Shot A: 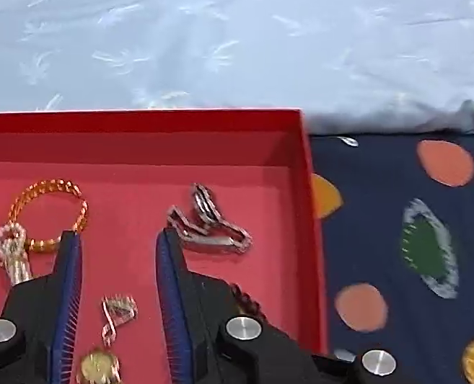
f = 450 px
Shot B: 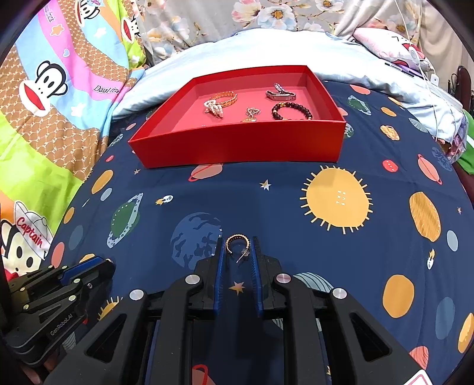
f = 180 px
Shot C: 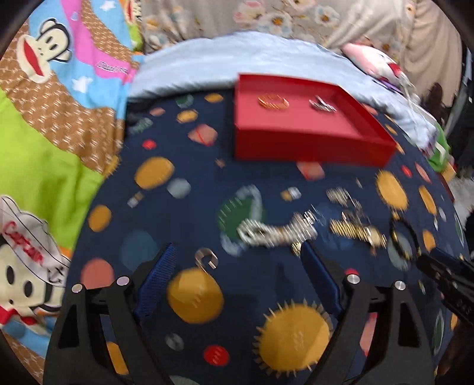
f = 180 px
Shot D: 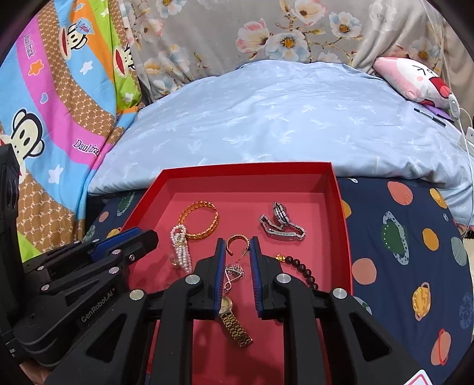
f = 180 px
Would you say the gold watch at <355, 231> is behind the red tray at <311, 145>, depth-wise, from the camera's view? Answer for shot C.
No
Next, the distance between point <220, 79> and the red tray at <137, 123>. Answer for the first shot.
Approx. 82 millimetres
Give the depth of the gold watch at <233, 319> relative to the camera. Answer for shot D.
Approx. 134 millimetres
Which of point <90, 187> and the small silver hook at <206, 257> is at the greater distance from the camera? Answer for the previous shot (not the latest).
Point <90, 187>
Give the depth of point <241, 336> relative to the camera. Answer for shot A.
Approx. 82 millimetres
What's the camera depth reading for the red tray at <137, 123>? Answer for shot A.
Approx. 292 millimetres
